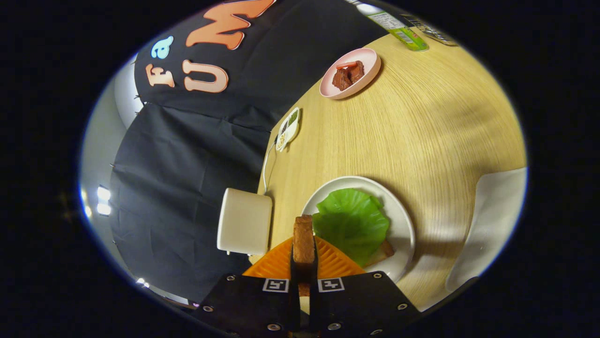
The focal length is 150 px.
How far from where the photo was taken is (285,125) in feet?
1.91

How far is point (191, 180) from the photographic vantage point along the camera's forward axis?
0.86 metres

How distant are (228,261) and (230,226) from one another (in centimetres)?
78.0

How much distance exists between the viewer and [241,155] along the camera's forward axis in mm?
1030

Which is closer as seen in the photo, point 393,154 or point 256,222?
point 393,154

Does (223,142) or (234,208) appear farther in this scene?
(223,142)

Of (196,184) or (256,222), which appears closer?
(256,222)

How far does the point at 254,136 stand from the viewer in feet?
3.40

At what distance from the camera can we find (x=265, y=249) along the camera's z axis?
1.286 feet

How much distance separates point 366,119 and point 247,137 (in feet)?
3.15

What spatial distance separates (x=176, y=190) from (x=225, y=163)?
0.45 meters

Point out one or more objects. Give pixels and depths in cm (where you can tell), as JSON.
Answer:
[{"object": "small compartmented dish", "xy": [288, 128], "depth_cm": 51.8}, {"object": "pink plate", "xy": [363, 82], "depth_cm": 22.4}, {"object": "table", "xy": [422, 122], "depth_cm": 14.0}, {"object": "white plate", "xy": [403, 225], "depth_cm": 12.5}, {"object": "orange ribbed tray", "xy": [276, 265], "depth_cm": 8.9}, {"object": "green bottle", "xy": [404, 33]}]

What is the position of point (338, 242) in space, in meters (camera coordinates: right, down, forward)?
(0.038, 0.087, 0.154)

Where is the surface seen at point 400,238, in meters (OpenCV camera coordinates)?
(0.100, 0.075, 0.124)

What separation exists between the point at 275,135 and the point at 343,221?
2.135 ft

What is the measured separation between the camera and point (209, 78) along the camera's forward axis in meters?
0.54

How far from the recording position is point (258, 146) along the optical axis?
1054mm

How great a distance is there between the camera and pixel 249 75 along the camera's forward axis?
55.2cm
